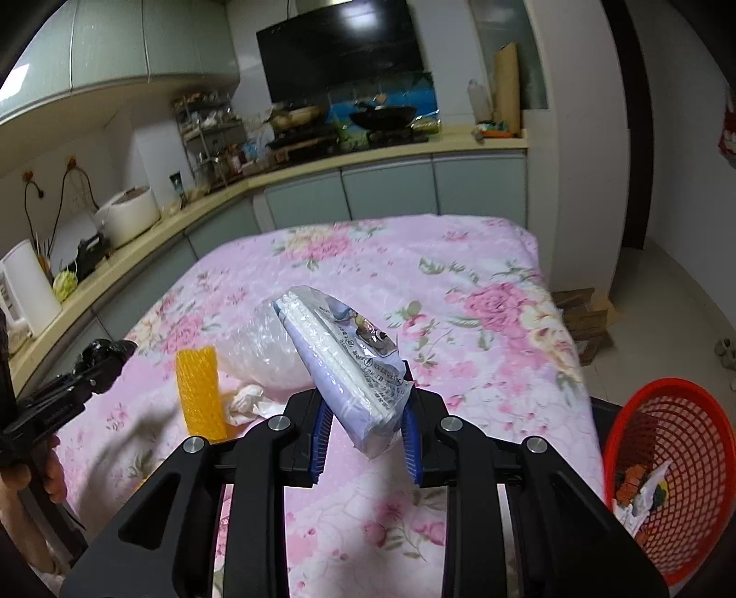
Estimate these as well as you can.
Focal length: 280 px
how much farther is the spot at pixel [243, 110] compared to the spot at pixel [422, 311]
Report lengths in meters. about 1.060 m
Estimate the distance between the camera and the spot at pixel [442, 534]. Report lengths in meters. about 0.117 m
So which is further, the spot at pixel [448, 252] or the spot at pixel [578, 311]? the spot at pixel [578, 311]
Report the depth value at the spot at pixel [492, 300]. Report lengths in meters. about 0.275 m
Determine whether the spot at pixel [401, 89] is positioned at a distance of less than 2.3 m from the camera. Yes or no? yes
